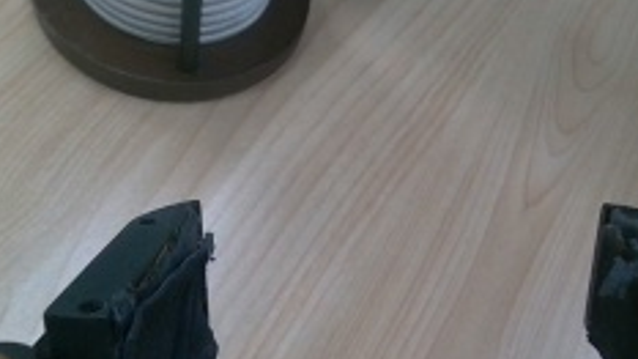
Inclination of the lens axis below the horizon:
57°
